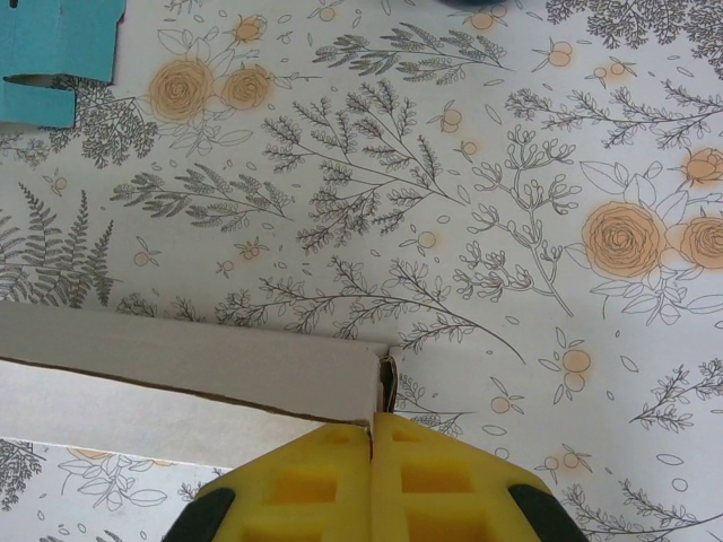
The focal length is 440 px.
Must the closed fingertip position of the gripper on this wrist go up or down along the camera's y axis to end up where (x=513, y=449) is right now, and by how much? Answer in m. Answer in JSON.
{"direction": "down", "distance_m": 0.050}

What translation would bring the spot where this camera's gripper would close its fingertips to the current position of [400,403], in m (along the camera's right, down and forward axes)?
(0.017, 0.031, 0.126)

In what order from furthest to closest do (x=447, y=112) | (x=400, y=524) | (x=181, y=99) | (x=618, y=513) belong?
1. (x=181, y=99)
2. (x=447, y=112)
3. (x=618, y=513)
4. (x=400, y=524)

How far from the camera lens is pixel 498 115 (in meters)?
0.237

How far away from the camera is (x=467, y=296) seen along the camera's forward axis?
0.735 feet

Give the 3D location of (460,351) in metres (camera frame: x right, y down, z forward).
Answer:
(0.048, 0.040, 0.220)

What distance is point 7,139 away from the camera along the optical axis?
0.891 feet

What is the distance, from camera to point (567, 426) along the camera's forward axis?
20.9cm

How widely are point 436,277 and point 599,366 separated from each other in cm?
8.9

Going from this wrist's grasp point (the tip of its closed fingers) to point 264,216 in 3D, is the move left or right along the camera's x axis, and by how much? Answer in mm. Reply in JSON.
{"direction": "left", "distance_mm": 56}

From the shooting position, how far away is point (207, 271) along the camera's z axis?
24.3 centimetres

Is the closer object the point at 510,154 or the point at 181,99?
the point at 510,154

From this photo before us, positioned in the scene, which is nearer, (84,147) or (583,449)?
(583,449)

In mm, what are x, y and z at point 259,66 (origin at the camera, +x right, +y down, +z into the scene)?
(-62, -121, 259)

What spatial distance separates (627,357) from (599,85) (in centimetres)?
14.2

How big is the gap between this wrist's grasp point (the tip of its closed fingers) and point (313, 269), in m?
0.150

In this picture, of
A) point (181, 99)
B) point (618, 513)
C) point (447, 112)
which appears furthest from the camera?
point (181, 99)

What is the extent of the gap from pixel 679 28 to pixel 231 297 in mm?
280

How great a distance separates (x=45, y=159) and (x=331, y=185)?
0.589ft

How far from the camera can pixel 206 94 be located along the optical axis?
0.852ft

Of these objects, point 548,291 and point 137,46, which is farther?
point 137,46

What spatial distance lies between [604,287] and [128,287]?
0.254 metres

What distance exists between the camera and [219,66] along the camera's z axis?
0.262 meters

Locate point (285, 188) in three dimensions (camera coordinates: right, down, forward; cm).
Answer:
(-4.4, -4.6, 24.5)

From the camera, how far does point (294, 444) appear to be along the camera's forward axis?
7.8 cm

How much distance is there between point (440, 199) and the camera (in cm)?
23.3

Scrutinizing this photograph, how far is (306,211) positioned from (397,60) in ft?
0.330
